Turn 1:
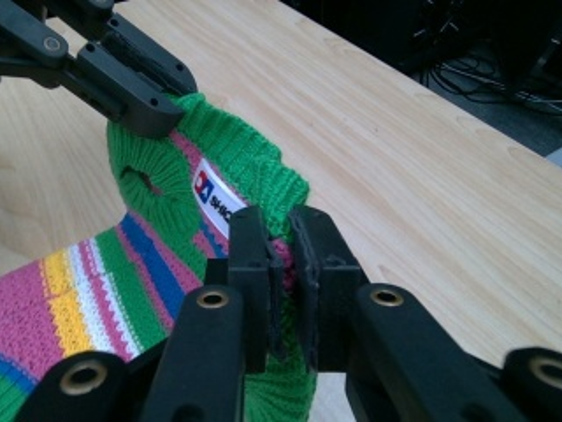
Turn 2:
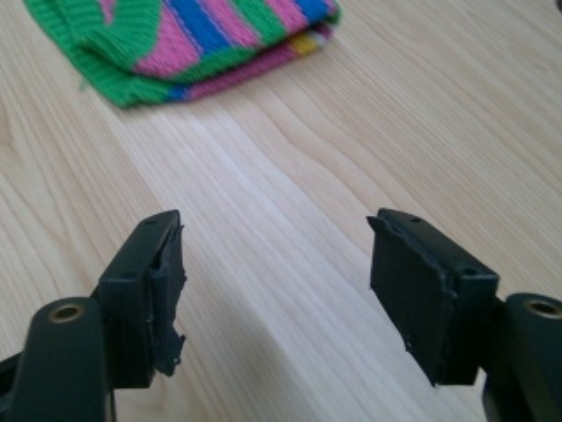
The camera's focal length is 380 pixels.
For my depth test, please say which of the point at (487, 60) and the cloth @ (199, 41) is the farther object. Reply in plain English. The point at (487, 60) is more distant.
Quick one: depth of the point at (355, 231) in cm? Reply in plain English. About 17.1 centimeters from the camera.
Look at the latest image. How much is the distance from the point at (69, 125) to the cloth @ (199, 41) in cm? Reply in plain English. approx 7.2 centimeters
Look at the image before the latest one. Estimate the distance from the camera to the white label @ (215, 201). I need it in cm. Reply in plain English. I'd say 12.9 centimeters.
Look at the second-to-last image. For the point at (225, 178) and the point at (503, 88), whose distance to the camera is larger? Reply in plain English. The point at (503, 88) lies farther out.
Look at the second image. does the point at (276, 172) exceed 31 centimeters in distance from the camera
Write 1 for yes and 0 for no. 0
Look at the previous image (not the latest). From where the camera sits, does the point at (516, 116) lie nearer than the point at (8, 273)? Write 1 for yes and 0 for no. 0
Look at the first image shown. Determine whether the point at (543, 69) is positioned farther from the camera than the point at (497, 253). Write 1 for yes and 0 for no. 1
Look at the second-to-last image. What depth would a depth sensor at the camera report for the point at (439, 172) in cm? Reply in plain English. Roughly 29.4 centimeters.
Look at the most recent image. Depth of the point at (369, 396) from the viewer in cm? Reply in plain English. Its depth is about 14.2 centimeters.
